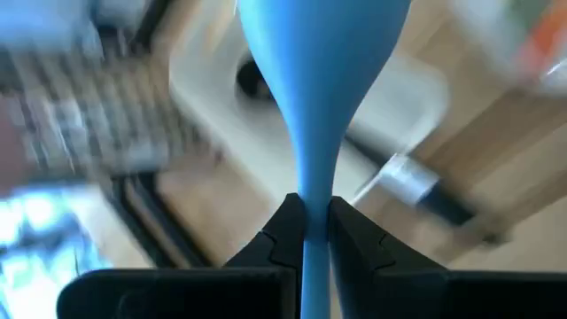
- Tell me which of the point at (188,149) and the point at (163,250) sits nearer to the lens.
- the point at (188,149)
- Give me the range from the camera to the point at (390,290).
- about 1.9 inches
- Tell me if the point at (139,104) is farther away than the point at (65,114).
- yes
- Between the point at (326,166) and the point at (499,151), which is further from where the shot was taken?
- the point at (499,151)
